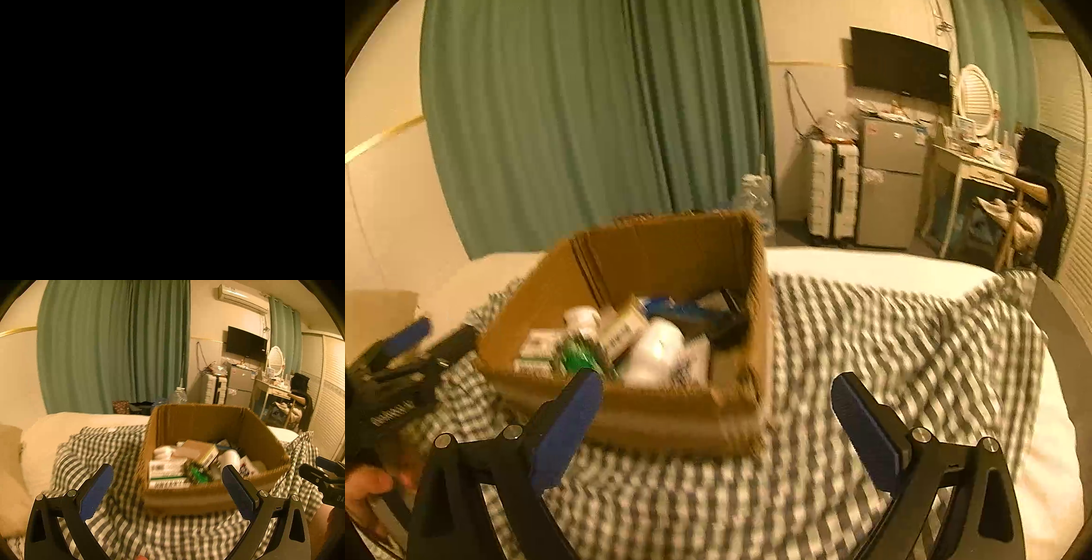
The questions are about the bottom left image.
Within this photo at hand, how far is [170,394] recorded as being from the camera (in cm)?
211.5

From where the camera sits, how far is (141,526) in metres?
0.203

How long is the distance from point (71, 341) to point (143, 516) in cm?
112.9

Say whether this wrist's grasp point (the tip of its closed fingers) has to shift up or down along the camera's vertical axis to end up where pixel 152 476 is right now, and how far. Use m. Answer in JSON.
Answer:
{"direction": "down", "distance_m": 0.051}

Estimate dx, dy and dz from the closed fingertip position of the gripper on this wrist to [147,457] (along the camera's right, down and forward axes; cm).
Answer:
(-3.3, 1.6, 9.1)

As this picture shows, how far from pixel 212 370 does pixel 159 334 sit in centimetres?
96.3

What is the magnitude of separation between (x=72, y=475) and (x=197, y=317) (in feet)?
7.235

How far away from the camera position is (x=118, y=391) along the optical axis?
1.776 m

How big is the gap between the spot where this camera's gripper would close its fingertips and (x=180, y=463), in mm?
119

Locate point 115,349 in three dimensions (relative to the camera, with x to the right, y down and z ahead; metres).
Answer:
(-0.676, -1.013, 1.415)

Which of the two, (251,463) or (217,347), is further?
(217,347)

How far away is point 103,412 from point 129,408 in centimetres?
52.0

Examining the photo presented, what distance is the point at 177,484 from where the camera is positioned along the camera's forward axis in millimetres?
205

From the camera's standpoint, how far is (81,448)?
0.354 metres

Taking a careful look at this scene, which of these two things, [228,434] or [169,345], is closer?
[228,434]

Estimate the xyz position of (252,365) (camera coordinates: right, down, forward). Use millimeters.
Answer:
(1357, -988, 1617)

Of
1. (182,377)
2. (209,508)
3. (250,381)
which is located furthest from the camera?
(182,377)

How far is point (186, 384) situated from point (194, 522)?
1.973 meters

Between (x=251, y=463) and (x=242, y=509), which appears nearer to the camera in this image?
(x=242, y=509)

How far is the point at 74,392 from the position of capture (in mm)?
845

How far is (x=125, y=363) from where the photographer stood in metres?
1.782

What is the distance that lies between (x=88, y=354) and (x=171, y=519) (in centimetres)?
128.3

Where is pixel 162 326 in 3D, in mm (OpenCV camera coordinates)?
(-63, -1521, 1582)

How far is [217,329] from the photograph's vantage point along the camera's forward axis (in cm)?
146.5

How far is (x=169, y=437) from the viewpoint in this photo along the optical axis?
389 millimetres

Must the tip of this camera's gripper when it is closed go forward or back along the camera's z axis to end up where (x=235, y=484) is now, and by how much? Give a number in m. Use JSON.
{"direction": "back", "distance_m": 0.050}

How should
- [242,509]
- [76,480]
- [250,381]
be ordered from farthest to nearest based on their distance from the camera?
[250,381] > [76,480] > [242,509]
